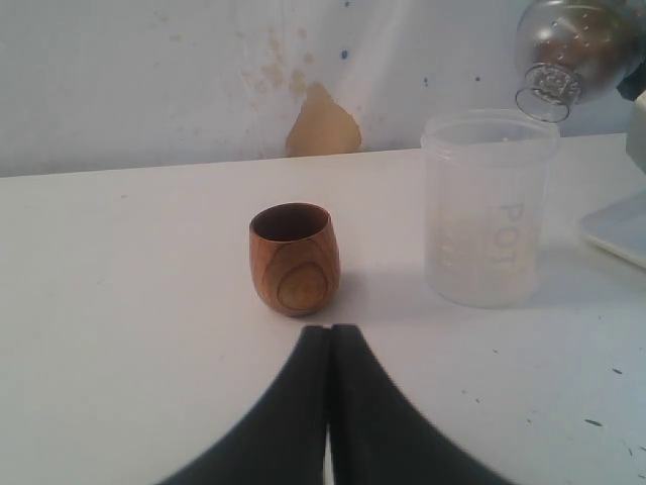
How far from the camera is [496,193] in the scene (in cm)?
35.2

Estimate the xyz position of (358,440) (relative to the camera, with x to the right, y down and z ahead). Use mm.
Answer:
(5, 31, 70)

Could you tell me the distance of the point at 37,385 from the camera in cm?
36.2

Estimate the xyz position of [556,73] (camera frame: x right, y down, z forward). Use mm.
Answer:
(162, -101, 346)

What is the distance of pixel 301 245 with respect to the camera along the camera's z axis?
1.214 feet

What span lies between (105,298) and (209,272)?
0.093 metres

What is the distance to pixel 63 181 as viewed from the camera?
69.3cm

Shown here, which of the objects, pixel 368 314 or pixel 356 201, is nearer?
pixel 368 314

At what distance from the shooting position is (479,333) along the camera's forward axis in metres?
0.378

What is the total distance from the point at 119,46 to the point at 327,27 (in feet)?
0.902

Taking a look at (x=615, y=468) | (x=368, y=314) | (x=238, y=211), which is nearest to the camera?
(x=615, y=468)

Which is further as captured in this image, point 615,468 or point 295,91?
point 295,91

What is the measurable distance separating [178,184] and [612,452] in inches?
21.52

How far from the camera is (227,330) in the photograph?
0.399m

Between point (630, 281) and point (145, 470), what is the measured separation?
394 millimetres

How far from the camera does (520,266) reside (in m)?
0.391

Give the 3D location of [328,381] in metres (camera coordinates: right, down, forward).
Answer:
(0.001, 0.031, 0.095)

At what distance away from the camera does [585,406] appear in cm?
31.5

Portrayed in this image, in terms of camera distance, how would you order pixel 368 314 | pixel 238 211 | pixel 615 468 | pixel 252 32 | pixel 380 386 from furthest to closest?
pixel 252 32, pixel 238 211, pixel 368 314, pixel 615 468, pixel 380 386

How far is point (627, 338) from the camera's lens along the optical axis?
1.188 ft

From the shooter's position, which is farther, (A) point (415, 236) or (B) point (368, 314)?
(A) point (415, 236)

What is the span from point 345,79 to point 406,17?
0.359ft

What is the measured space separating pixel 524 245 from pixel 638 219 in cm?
18.8
